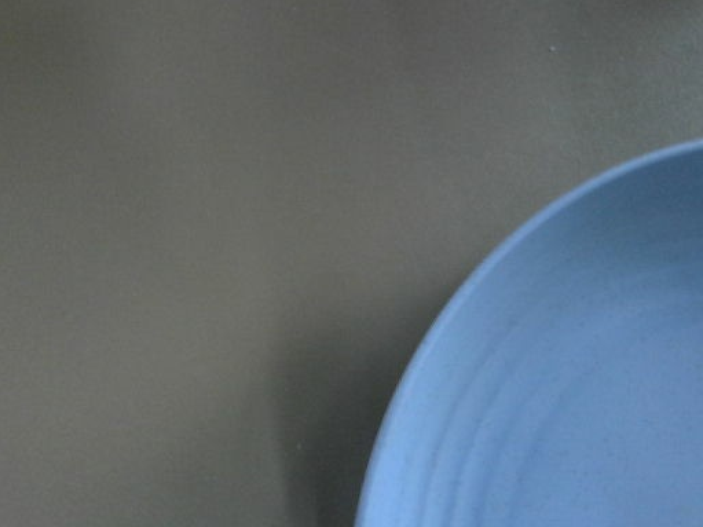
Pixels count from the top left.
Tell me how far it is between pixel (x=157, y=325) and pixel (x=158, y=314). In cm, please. 0.3 cm
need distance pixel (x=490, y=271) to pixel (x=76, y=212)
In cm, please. 10.8 cm
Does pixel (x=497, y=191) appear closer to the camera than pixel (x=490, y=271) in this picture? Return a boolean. False
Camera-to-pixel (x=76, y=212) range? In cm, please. 16.8 cm
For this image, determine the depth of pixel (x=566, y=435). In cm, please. 17.5 cm
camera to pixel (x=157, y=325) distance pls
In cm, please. 16.7 cm
